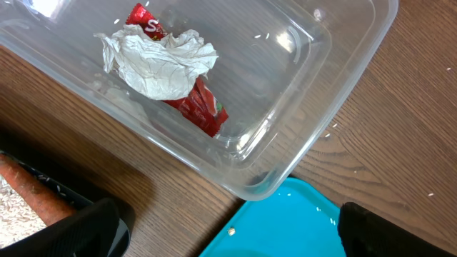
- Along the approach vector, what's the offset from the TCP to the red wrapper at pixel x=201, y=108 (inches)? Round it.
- 6 in forward.
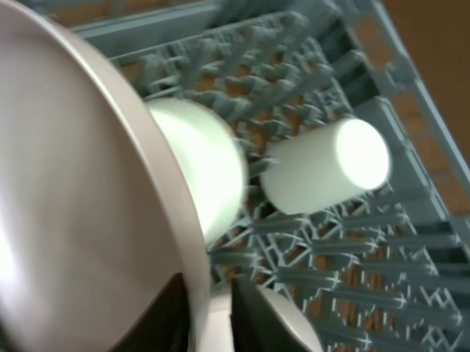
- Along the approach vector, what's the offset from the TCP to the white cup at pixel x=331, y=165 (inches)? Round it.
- 6 in forward.
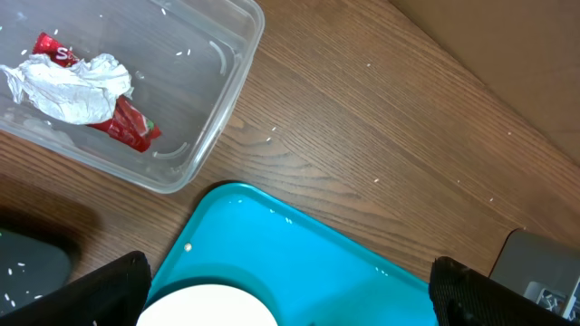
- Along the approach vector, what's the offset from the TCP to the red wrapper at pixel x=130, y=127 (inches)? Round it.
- 8 in forward.
